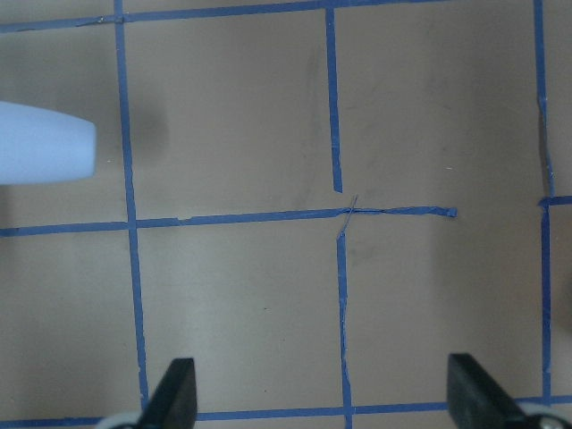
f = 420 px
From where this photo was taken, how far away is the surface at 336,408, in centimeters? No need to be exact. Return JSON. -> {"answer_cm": 49}
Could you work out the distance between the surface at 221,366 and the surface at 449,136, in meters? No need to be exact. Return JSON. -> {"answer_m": 0.38}
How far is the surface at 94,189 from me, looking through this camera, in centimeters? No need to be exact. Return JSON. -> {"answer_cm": 49}
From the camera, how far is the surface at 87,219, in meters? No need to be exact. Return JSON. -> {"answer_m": 0.49}
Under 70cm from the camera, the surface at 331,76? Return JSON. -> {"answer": true}
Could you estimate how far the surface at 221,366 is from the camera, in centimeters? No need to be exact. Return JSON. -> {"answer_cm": 49}
